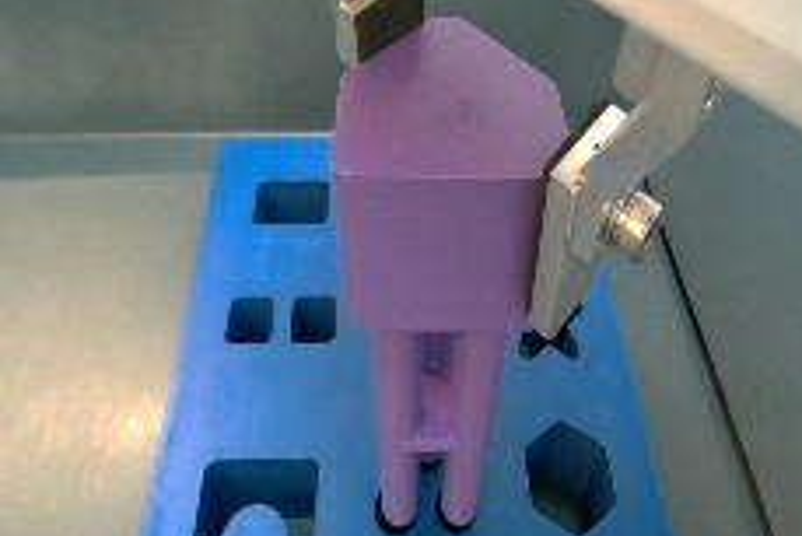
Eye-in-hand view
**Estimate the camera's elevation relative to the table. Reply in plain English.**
It's 10.8 inches up.

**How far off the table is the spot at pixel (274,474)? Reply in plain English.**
Its height is 1.5 inches.

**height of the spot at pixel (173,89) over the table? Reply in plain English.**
Its height is 1.1 inches.

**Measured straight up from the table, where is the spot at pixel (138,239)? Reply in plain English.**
Its height is 0.0 inches.

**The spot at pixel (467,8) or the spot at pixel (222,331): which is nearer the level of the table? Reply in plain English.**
It's the spot at pixel (222,331).

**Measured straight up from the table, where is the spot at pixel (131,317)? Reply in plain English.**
Its height is 0.0 inches.

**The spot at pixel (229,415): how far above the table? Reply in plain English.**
It's 1.9 inches up.

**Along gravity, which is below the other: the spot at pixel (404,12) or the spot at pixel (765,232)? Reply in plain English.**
It's the spot at pixel (765,232).

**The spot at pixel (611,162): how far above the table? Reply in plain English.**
It's 8.2 inches up.

